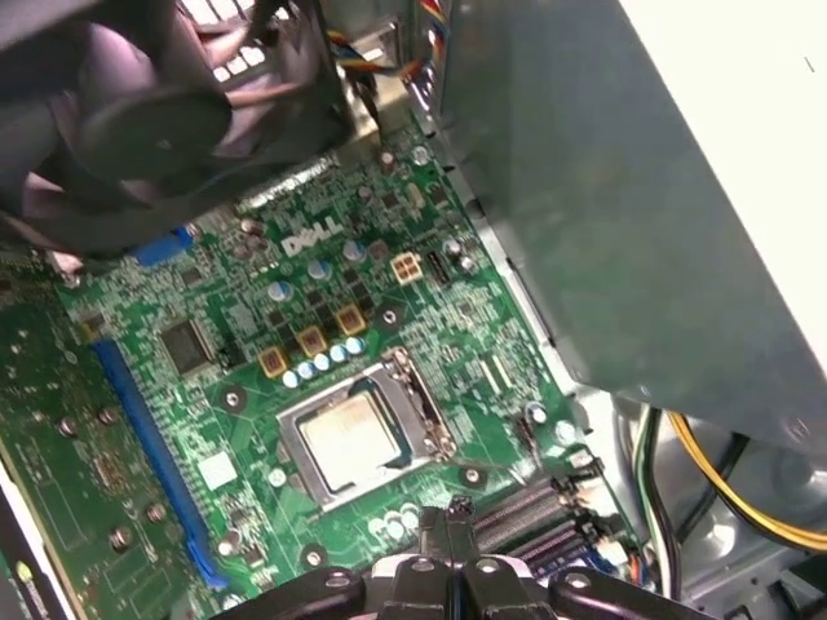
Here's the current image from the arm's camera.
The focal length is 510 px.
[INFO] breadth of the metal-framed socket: 5 cm.
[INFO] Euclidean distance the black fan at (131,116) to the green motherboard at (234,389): 13 cm.
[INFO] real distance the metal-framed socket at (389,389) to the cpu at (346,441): 3 cm.
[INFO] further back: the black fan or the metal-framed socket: The metal-framed socket.
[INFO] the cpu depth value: 21 cm.
